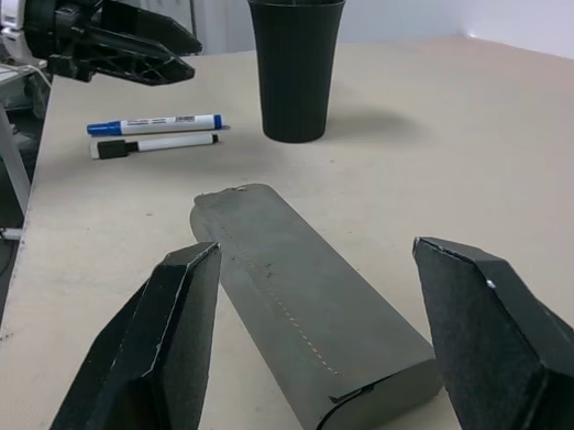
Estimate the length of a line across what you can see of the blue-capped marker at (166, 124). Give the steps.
Physical span ~ 12.3 cm
Edges: (87, 129), (222, 121)
Span in pixels = sqrt((222 - 87)**2 + (129 - 121)**2) = 135 px
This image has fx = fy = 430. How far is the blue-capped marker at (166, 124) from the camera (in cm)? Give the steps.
Depth = focal length * physical span / span in pixels = 430 * 12.3 / 135 = 39.2 cm
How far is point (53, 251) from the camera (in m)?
0.252
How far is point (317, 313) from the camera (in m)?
0.164
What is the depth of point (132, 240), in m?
0.262
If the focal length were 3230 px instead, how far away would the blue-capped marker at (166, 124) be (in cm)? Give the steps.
Depth = focal length * physical span / span in pixels = 3230 * 12.3 / 135 = 294.3 cm
